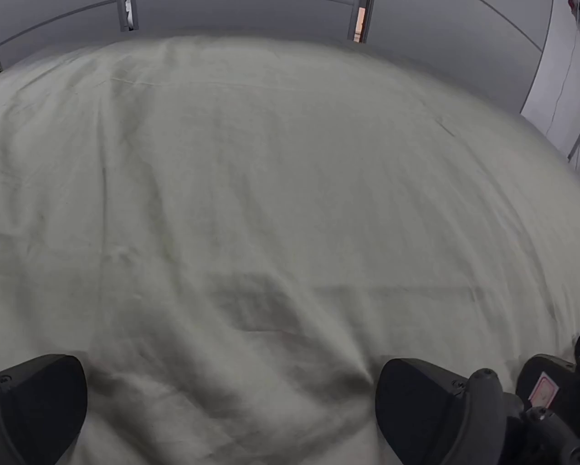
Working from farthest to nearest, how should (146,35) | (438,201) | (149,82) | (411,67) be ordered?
(411,67) → (146,35) → (149,82) → (438,201)

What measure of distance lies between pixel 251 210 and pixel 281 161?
0.04 m

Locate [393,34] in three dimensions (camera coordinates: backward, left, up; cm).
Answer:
(-90.5, -52.2, 87.0)

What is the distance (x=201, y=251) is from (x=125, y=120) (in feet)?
0.44

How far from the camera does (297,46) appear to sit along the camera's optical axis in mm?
382

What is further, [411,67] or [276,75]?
[411,67]

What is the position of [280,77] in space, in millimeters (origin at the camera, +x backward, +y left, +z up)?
(-242, 3, 162)

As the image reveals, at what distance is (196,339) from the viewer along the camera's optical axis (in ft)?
0.25

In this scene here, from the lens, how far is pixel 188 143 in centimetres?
14.2

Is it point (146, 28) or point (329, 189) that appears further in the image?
point (146, 28)

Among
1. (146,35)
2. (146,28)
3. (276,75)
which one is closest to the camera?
(276,75)

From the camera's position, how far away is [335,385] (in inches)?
3.10

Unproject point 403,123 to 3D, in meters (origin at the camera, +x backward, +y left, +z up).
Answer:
(-0.221, -0.112, 0.101)

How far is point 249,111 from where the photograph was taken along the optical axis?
179 mm

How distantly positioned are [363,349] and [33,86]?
485 mm

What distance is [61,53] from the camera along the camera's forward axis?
0.35 metres

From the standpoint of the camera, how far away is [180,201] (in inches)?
4.44

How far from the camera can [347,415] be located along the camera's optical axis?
7.3 cm

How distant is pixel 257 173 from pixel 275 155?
0.067 ft

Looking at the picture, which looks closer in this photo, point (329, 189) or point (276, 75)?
point (329, 189)

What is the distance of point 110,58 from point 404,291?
18.13 inches

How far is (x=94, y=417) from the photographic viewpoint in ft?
0.17

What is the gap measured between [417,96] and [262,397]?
14.83 inches
